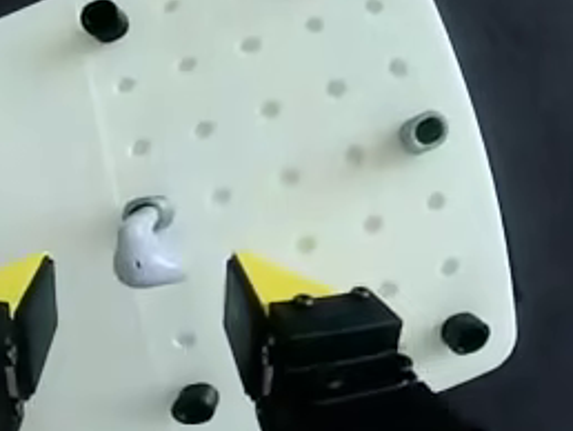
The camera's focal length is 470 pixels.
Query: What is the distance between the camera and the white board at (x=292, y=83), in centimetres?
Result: I'd estimate 13.3 cm.
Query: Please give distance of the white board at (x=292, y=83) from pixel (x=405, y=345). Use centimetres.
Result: It comes to 8.6 cm.
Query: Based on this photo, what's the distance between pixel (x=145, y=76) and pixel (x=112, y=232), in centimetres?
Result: 4.9 cm or so.
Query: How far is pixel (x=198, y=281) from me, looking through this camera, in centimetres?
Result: Estimated at 13.7 cm.
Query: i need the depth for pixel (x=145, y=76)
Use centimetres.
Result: Estimated at 13.3 cm.
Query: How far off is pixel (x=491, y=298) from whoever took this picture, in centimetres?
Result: I'd estimate 13.8 cm.
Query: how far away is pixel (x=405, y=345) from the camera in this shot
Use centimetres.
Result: Its depth is about 13.8 cm.
